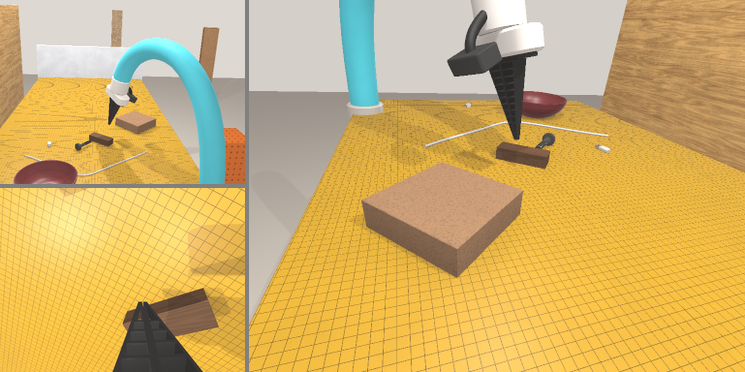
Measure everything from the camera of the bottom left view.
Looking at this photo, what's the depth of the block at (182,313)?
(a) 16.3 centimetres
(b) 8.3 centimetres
a
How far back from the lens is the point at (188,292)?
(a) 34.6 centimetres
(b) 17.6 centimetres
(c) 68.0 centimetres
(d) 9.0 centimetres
b
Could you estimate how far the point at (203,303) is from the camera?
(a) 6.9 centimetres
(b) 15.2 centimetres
b
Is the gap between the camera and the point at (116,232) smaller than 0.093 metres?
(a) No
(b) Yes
a
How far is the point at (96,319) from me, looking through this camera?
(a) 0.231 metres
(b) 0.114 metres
a
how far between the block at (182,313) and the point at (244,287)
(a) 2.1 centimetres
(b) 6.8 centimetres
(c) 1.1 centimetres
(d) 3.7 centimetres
b
